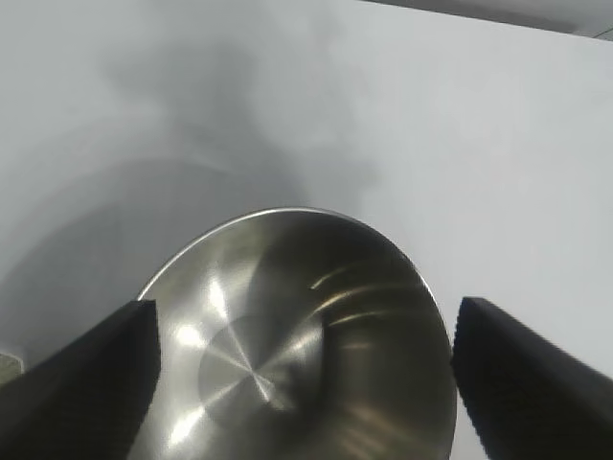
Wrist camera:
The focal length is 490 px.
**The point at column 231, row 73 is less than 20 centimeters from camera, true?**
nope

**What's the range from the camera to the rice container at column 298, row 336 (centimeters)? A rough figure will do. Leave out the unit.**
34

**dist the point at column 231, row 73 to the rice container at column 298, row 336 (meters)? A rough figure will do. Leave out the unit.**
0.21

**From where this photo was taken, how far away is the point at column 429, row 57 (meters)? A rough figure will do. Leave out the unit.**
0.46

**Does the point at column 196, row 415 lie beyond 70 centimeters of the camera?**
nope

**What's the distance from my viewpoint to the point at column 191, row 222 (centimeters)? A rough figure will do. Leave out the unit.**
35

